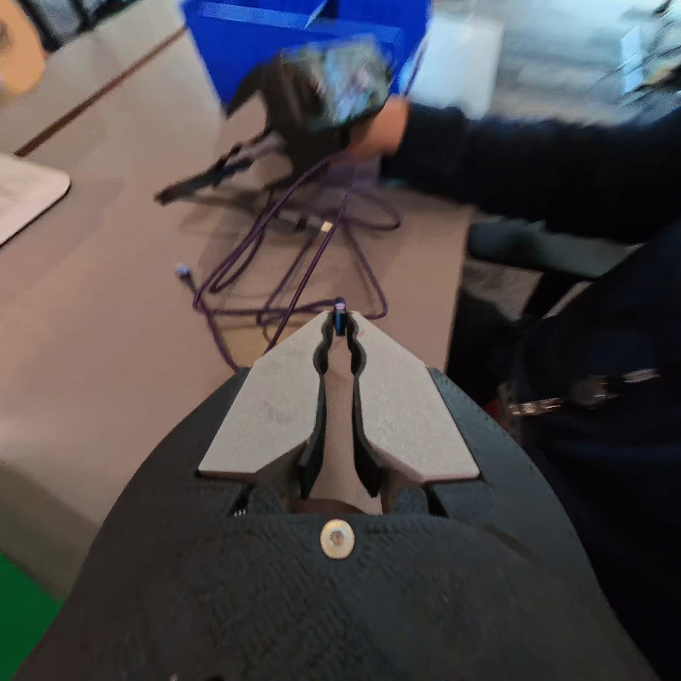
What's the depth to the beige worktop located at column 110, row 294?
A) 0.110 m B) 0.285 m C) 0.177 m D) 0.069 m
=> B) 0.285 m
Range to point column 587, row 243?
A) 0.274 m B) 0.409 m C) 0.609 m
=> B) 0.409 m
How far back from the lens is point column 211, row 335?
A) 0.266 m B) 0.528 m C) 1.048 m
=> A) 0.266 m
